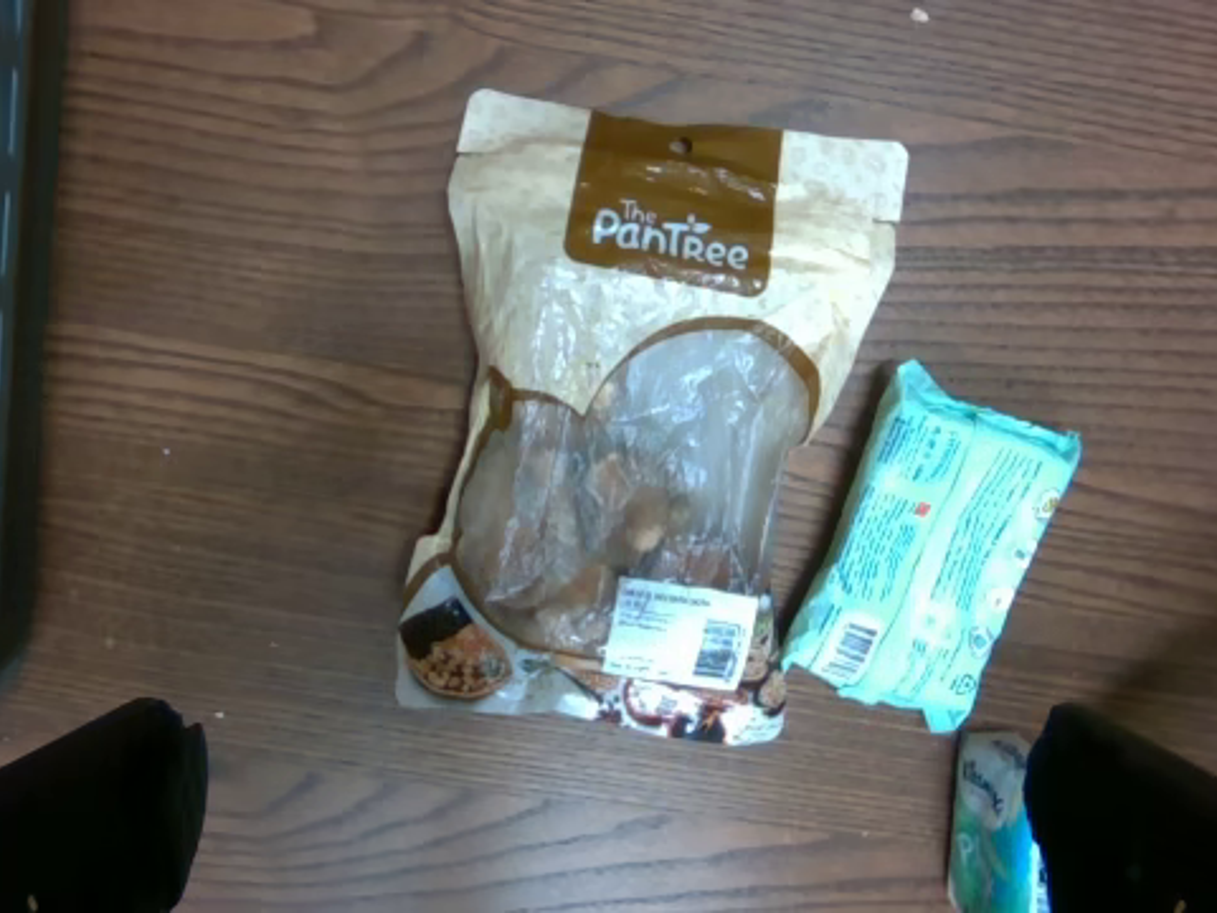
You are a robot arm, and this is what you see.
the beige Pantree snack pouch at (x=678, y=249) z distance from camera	28.0 centimetres
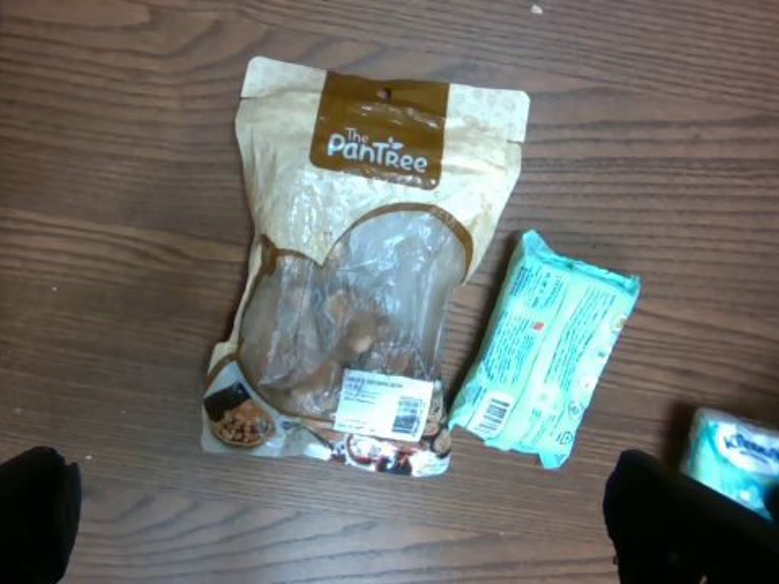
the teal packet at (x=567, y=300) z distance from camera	29.2 centimetres
